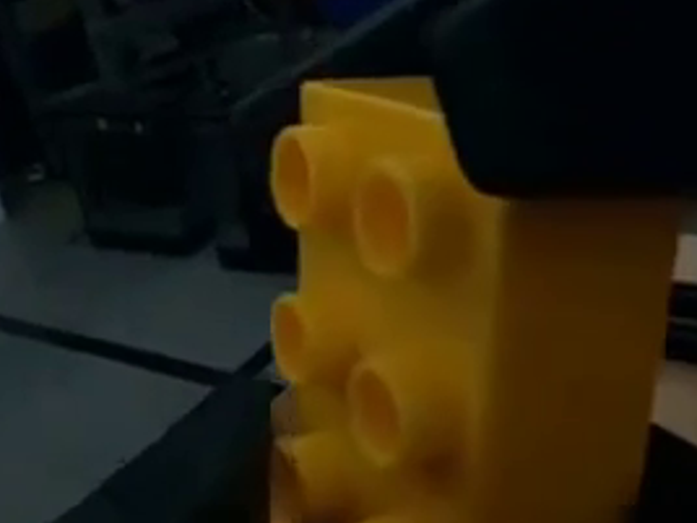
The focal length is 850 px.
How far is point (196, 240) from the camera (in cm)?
290.0
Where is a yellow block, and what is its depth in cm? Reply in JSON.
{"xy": [469, 329], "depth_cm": 6.5}
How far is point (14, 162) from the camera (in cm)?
350.7
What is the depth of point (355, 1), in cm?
323.1
